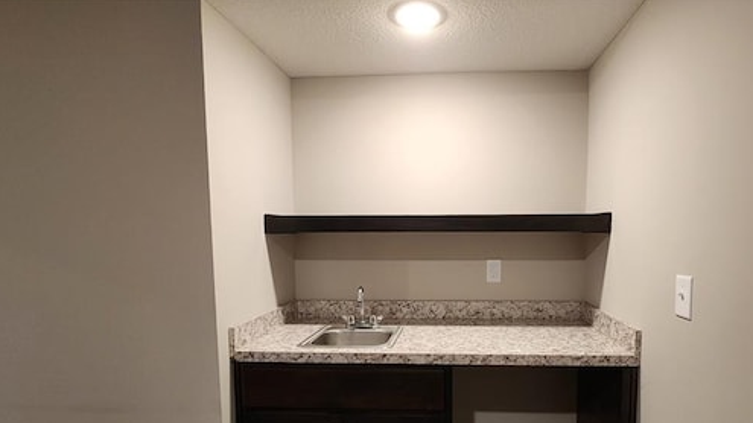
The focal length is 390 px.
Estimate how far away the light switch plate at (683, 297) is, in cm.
109.9
